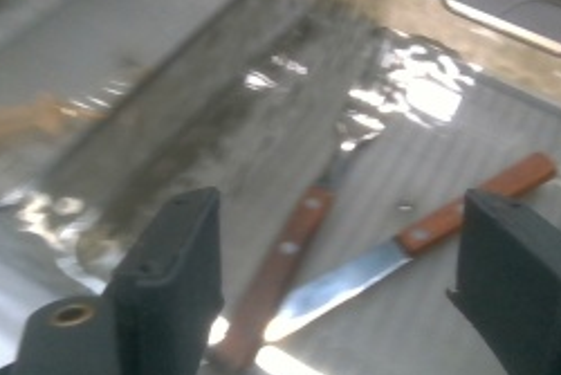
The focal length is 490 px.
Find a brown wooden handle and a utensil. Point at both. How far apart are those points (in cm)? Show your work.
Brown wooden handle: at (254, 311), depth ~ 20.8 cm
Utensil: at (360, 124), depth ~ 28.1 cm
Gap in the image plane ~ 10.5 cm
Depth gap = 28.1 - 20.8 = 7.3 cm
Distance = sqrt(gap in the image plane**2 + depth gap**2) = sqrt(10.5**2 + 7.3**2) = 12.8 cm
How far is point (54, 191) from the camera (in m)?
0.161
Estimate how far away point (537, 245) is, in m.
0.077
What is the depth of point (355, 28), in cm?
28.2
